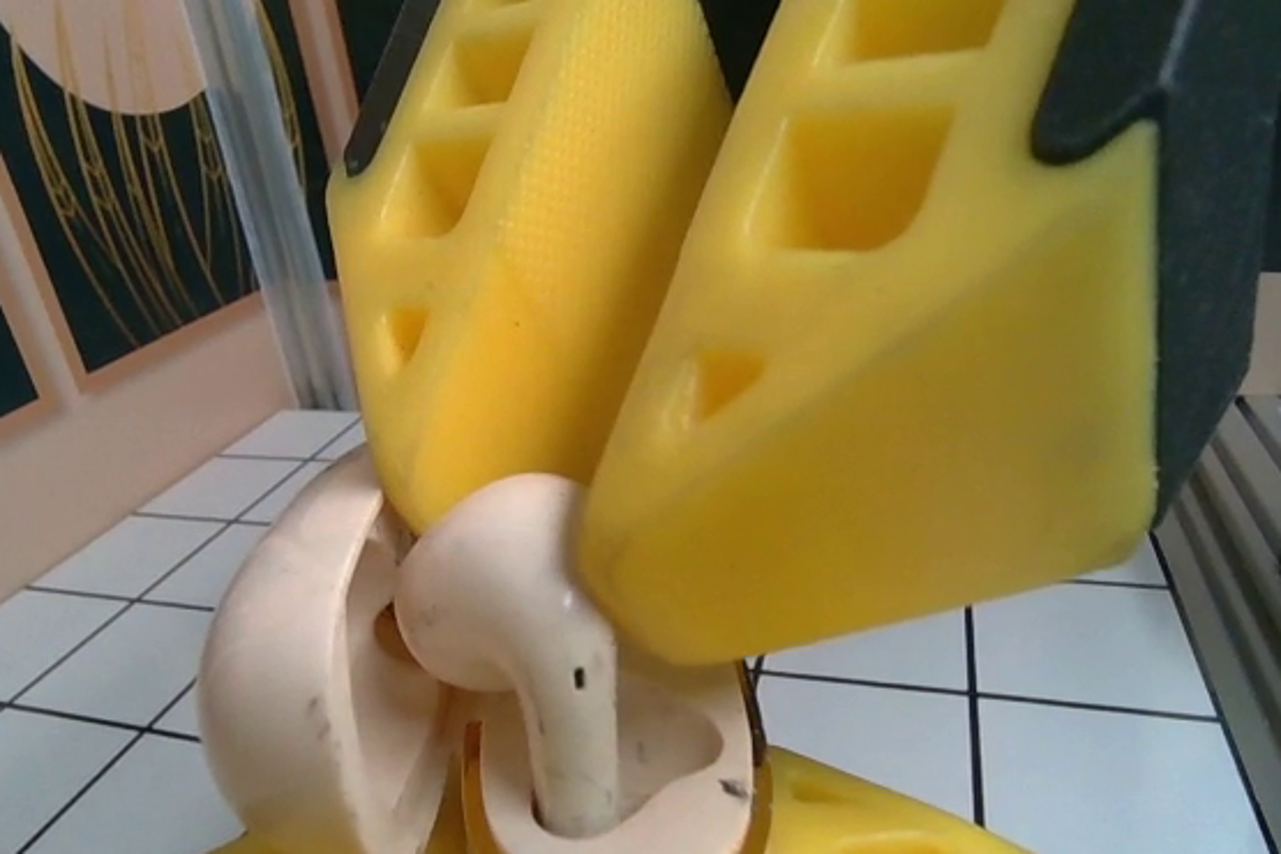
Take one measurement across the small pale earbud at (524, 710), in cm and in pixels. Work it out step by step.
Actual size ≈ 2.3 cm
Endpoints: (475, 495), (553, 832)
Size in pixels = √((553 - 475)² + (832 - 495)²) = 346 px
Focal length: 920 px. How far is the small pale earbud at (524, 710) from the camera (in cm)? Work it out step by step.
Depth = focal length × actual size / size in pixels = 920 × 2.3 / 346 = 6.1 cm
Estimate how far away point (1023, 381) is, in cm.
5.1
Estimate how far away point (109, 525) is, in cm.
68.7
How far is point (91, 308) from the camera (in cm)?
66.4
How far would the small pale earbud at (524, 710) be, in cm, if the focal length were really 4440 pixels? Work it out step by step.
Depth = focal length × actual size / size in pixels = 4440 × 2.3 / 346 = 29.5 cm
